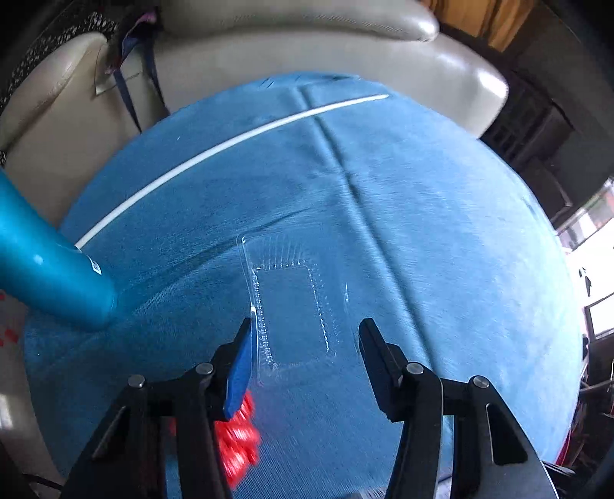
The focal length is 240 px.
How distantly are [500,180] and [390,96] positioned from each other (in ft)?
0.856

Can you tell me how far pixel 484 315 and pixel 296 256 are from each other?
0.197 metres

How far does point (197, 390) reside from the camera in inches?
2.49

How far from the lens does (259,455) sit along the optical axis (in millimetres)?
123

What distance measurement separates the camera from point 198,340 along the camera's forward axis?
6.14 inches

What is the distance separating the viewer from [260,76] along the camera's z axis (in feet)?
1.075

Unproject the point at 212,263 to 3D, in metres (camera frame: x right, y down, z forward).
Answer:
(-0.077, 0.001, 0.183)

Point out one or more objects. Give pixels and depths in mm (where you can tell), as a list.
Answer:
- clear plastic tray (292, 303)
- red crumpled wrapper (238, 438): 104 mm

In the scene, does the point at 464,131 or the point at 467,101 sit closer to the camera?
the point at 464,131

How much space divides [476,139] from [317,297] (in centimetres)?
47.1

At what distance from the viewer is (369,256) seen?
0.198 meters

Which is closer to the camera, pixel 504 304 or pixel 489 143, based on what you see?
pixel 504 304

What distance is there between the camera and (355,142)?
0.267 m

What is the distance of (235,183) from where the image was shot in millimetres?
220

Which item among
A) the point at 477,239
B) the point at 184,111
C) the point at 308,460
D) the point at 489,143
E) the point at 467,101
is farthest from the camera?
the point at 489,143

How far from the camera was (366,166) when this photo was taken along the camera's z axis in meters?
0.248

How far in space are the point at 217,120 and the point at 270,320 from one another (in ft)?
0.920

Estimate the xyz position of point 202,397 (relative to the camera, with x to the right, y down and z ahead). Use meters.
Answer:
(-0.033, 0.042, 0.061)
